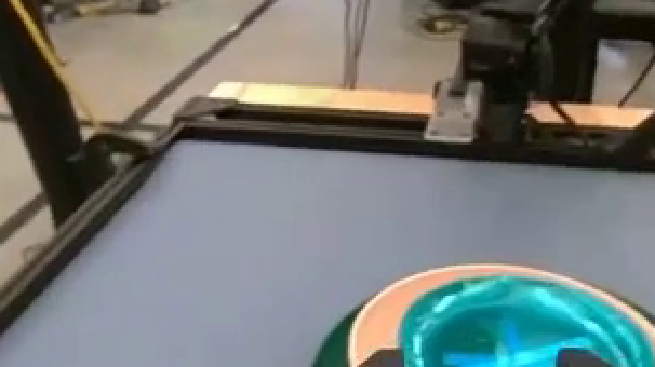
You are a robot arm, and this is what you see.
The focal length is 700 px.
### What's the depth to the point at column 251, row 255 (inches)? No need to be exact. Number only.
25

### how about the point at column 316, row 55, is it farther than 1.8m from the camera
Yep.

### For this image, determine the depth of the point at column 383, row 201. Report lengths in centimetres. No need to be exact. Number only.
70

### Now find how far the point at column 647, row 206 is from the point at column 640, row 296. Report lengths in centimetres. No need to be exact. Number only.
16

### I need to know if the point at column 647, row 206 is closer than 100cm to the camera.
Yep.

